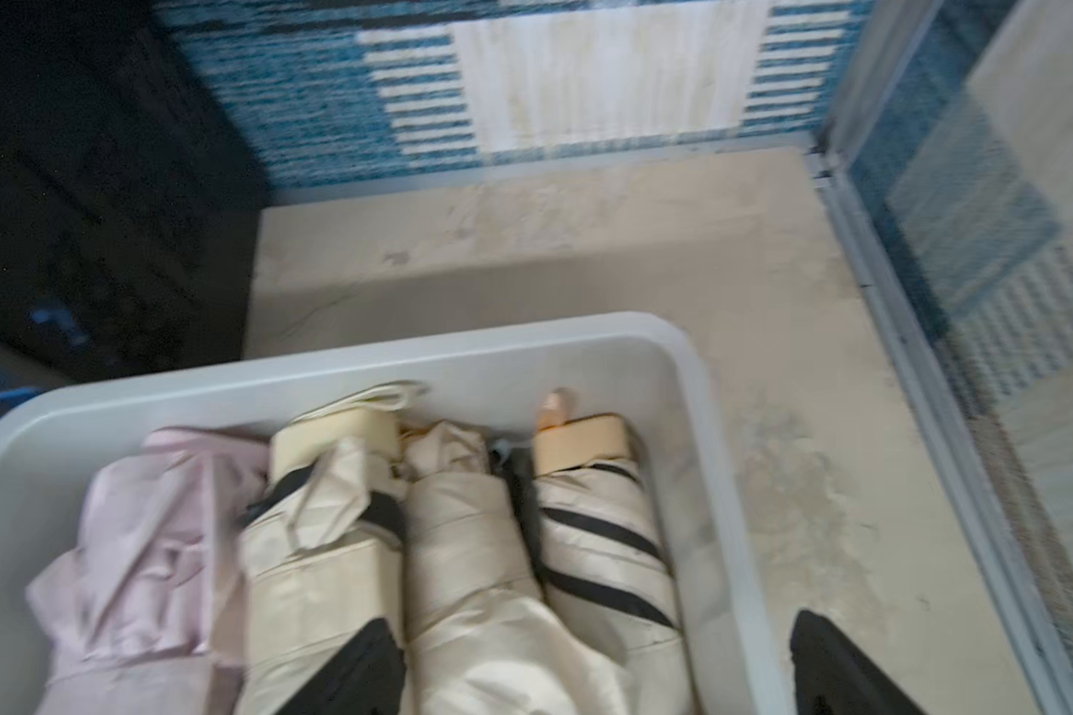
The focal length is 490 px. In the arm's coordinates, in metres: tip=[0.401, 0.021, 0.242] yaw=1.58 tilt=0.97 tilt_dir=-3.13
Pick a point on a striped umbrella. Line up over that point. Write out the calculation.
Striped umbrella: pixel (602, 541)
Where the gripper would land: (597, 655)
Offset right in the picture ~ 0.001 m
Offset up in the picture ~ 0.046 m
Picture right, in the arm's axes = (cos(yaw), sin(yaw)) = (cos(1.58), sin(1.58)) = (-0.009, 1.000)
Picture up, in the arm's axes = (-sin(yaw), cos(yaw)) = (-1.000, -0.009)
Move = offset right * picture right + offset up * picture up = 0.001 * (-0.009, 1.000) + 0.046 * (-1.000, -0.009) = (-0.046, 0.001) m
Target = tip + move = (0.401, 0.021) + (-0.046, 0.001) = (0.355, 0.022) m
Length of the move = sqrt((-0.046)**2 + 0.001**2) = 0.046 m
Already lined up (within 0.02 m)? 0.046 >= 0.02, so no
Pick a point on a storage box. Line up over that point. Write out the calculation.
Storage box: pixel (360, 356)
Where the gripper would land: (597, 655)
Offset right in the picture ~ -0.103 m
Offset up in the picture ~ 0.104 m
Picture right, in the arm's axes = (cos(yaw), sin(yaw)) = (cos(1.58), sin(1.58)) = (-0.009, 1.000)
Picture up, in the arm's axes = (-sin(yaw), cos(yaw)) = (-1.000, -0.009)
Move = offset right * picture right + offset up * picture up = -0.103 * (-0.009, 1.000) + 0.104 * (-1.000, -0.009) = (-0.103, -0.104) m
Target = tip + move = (0.401, 0.021) + (-0.103, -0.104) = (0.298, -0.083) m
Length of the move = sqrt((-0.103)**2 + (-0.104)**2) = 0.146 m
Already lined up (within 0.02 m)? 0.146 >= 0.02, so no
